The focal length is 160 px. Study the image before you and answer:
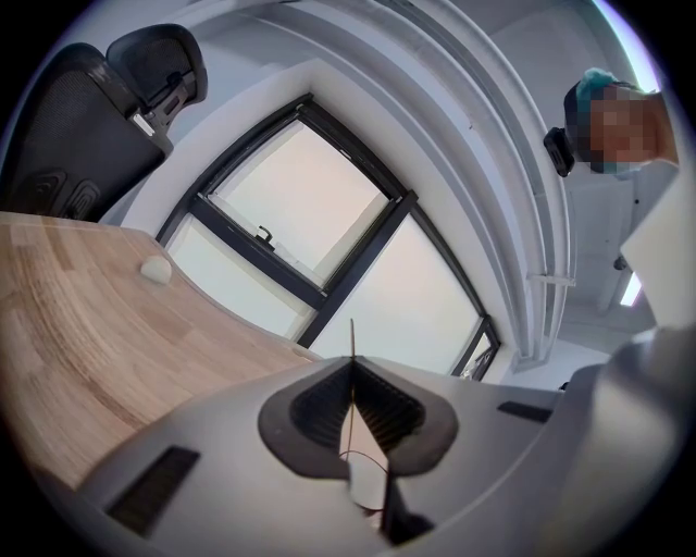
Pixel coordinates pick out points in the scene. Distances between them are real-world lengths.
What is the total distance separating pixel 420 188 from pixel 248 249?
991 millimetres

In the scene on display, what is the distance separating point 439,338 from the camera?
1313 millimetres

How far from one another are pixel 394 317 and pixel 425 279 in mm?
375

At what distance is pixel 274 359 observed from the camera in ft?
1.169

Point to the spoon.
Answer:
(352, 339)

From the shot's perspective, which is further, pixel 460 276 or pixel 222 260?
pixel 460 276

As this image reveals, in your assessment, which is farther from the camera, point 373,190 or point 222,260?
point 373,190

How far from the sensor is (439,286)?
1.224 m

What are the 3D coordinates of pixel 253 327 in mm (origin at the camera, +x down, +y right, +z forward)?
(140, -267, 415)

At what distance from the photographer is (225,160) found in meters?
0.547

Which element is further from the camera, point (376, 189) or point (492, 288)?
point (492, 288)

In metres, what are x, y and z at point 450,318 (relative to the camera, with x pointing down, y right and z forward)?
(0.361, 0.928, 1.332)

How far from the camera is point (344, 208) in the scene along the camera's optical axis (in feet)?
2.845

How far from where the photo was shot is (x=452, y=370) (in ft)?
4.664

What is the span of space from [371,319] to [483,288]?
1.080 meters

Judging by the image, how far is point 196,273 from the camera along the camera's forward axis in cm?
61.6

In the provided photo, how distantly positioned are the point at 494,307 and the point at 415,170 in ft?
4.854

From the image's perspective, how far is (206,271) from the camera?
63.5 cm
